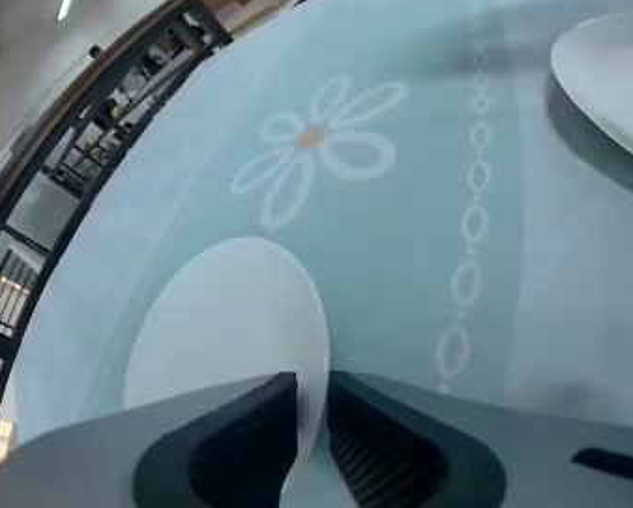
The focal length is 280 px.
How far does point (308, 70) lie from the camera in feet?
0.92

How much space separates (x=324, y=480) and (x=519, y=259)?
0.11m

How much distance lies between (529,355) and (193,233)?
229 millimetres

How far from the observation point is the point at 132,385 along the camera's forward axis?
0.15 meters

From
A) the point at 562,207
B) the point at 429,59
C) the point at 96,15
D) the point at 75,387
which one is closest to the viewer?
the point at 562,207

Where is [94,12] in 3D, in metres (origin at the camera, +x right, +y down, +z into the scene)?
(-4.298, -4.626, 3.492)

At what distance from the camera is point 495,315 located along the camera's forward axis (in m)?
0.09

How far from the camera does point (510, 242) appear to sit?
0.10 metres

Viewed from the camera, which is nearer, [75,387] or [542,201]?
[542,201]

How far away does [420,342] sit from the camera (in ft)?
0.33

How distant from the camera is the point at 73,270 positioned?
0.40m

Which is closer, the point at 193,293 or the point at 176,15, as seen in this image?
the point at 193,293

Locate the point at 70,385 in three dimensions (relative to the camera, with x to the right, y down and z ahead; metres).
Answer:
(-0.251, 0.139, 0.223)

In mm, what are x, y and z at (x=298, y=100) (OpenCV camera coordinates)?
(-17, -147, 249)

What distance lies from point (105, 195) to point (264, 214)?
1.784 feet

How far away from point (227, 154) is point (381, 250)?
207mm

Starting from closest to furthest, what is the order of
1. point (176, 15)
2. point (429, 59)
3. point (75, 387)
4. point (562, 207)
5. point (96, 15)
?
1. point (562, 207)
2. point (429, 59)
3. point (75, 387)
4. point (176, 15)
5. point (96, 15)

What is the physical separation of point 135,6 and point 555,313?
719.3 cm

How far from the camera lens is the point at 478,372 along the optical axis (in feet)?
0.28

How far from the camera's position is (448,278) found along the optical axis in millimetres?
106

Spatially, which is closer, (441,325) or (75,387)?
(441,325)

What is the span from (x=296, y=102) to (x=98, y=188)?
0.77 metres

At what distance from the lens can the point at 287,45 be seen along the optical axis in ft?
1.22
